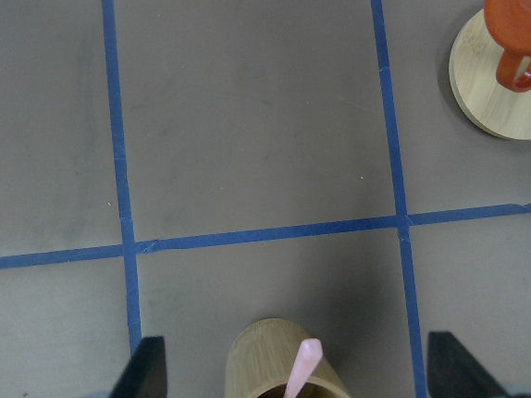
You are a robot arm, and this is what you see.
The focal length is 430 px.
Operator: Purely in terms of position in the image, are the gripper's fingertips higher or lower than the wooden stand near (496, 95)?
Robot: lower
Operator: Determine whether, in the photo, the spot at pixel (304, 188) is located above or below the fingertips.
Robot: above
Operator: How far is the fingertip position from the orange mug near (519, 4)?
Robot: ~229 mm
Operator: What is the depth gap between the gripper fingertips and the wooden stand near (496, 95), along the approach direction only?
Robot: ~230 mm
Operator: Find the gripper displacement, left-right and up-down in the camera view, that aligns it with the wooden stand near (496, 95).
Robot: right by 192 mm / up by 114 mm
